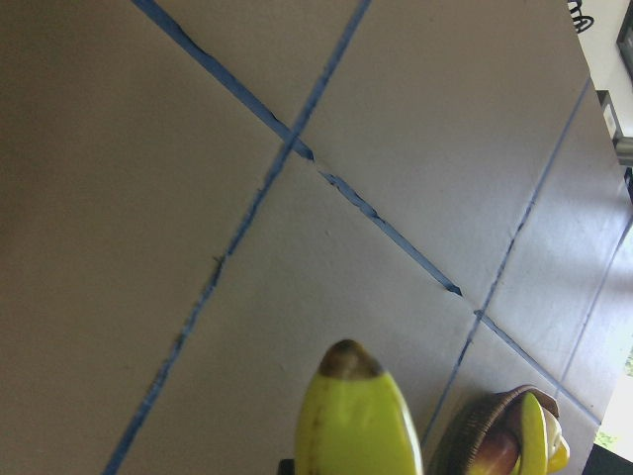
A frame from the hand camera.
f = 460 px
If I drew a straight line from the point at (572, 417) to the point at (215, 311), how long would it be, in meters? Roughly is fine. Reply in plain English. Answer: From the point at (572, 417) to the point at (215, 311) it is 0.94 meters.
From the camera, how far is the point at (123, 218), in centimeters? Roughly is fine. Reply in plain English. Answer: Measured from the camera, the point at (123, 218) is 29 centimeters away.
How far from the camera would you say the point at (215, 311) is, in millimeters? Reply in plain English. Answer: Seen from the camera, the point at (215, 311) lies at a depth of 351 millimeters.
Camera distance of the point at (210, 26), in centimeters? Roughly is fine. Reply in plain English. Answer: From where the picture was taken, the point at (210, 26) is about 30 centimeters away.
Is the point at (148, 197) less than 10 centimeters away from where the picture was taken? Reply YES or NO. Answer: NO
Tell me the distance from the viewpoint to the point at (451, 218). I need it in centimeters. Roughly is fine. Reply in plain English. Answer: The depth of the point at (451, 218) is 53 centimeters.
